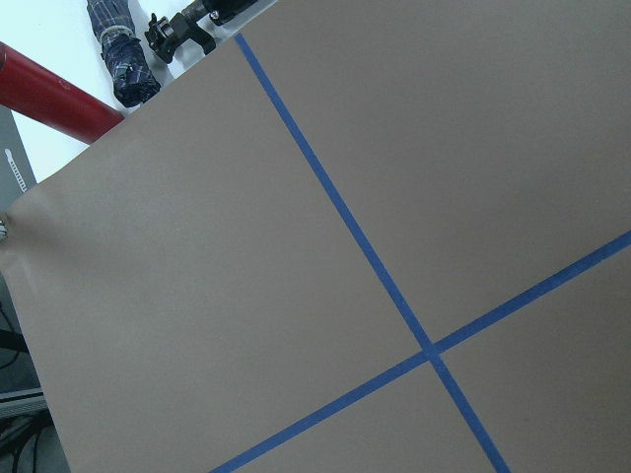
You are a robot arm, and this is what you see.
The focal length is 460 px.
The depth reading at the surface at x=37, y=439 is 140.8 centimetres.
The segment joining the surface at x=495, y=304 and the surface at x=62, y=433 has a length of 47.3 centimetres.
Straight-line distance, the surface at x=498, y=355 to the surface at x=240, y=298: 24.7 centimetres.
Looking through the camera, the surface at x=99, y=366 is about 50.3 centimetres away.
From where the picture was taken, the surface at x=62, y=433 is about 50.2 centimetres away.
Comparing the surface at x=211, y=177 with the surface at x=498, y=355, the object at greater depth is the surface at x=211, y=177.
